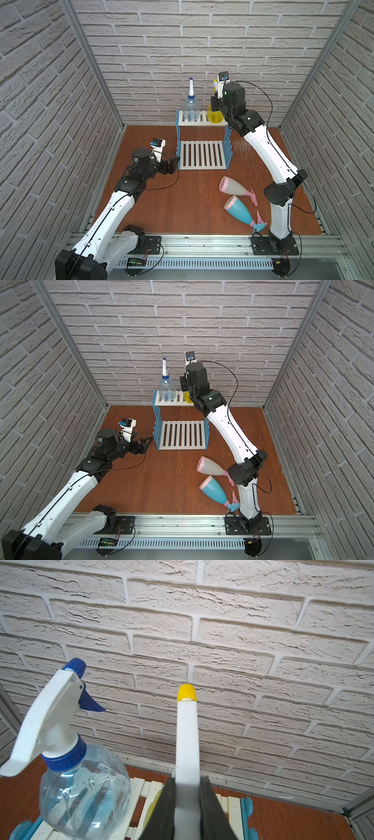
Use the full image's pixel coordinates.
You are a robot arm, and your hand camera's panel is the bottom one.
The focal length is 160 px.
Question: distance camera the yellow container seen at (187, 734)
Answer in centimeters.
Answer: about 10.0 centimeters

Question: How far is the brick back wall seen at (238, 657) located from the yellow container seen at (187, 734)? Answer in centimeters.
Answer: about 26.1 centimeters

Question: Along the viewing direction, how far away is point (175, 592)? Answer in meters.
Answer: about 0.272 meters

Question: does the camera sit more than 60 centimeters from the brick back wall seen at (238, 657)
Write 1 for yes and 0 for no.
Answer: 0

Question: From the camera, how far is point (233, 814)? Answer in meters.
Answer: about 0.236 meters

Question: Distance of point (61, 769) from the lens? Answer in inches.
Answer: about 5.9 inches

